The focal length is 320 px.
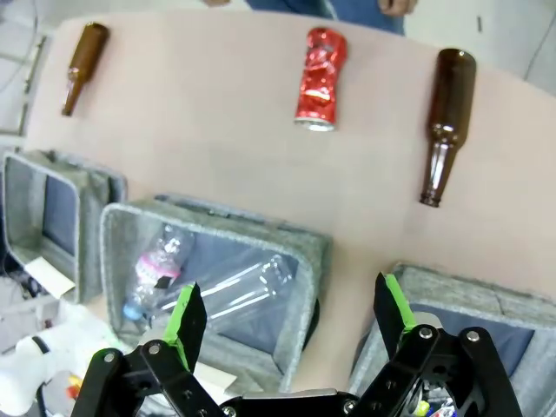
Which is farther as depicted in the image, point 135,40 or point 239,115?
point 135,40

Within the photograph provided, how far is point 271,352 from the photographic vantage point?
1.364ft

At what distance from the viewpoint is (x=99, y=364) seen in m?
0.08

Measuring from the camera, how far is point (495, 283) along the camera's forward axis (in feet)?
1.08

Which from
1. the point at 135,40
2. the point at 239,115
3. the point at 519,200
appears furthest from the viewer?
the point at 135,40

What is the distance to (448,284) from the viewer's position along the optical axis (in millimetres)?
318

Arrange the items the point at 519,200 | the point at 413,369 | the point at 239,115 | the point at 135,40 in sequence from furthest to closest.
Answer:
the point at 135,40 > the point at 239,115 > the point at 519,200 > the point at 413,369

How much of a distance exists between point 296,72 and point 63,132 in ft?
1.85

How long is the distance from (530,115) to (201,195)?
489 millimetres

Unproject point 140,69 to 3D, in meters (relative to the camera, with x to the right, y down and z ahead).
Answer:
(-0.280, -0.285, 0.534)

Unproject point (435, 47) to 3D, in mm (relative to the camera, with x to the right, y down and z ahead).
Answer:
(206, -225, 348)

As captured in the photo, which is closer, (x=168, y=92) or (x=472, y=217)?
(x=472, y=217)

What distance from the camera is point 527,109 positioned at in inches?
12.08

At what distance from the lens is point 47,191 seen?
559 millimetres

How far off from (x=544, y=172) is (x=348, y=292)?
0.31 m

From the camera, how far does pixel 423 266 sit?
0.37m

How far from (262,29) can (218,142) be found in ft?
0.64

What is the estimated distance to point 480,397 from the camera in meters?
0.06

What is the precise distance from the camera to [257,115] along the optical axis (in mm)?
445

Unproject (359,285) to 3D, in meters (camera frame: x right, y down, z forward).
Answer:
(0.100, 0.092, 0.394)

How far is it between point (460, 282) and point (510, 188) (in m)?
0.14

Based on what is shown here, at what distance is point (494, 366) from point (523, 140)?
0.37 metres

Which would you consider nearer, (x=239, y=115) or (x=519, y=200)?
(x=519, y=200)
